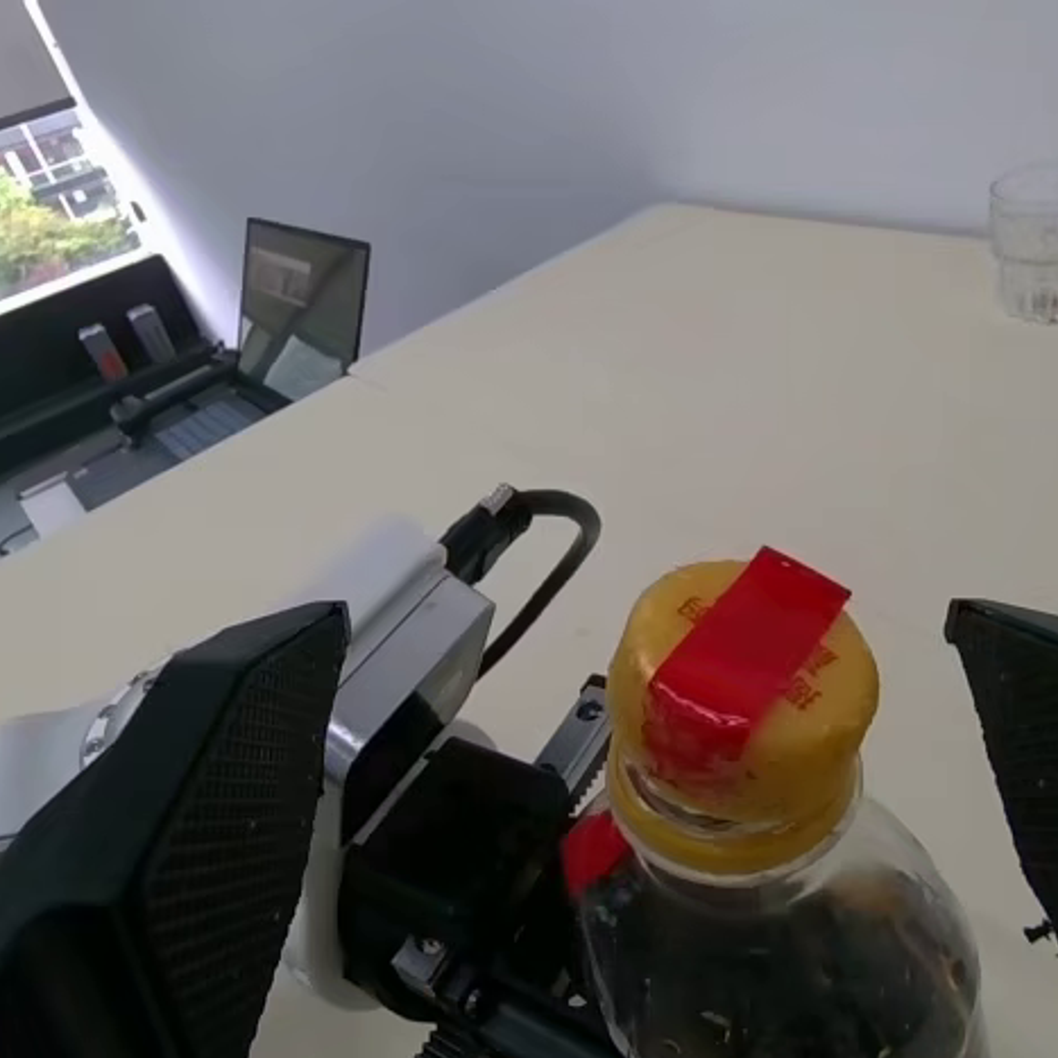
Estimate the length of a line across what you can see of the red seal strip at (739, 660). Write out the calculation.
True size ≈ 1.1 cm
Opposite edges: (694, 625), (785, 696)
Apparent size = √((785 - 694)² + (696 - 625)²) = 115 px
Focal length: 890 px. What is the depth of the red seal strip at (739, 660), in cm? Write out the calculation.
Distance = focal length × true size / apparent size = 890 × 1.1 / 115 = 8.5 cm
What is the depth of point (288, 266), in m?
1.009
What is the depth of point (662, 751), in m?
0.087
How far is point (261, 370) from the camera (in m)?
1.088
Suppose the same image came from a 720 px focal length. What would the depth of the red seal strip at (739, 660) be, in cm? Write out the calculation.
Distance = focal length × true size / apparent size = 720 × 1.1 / 115 = 6.9 cm
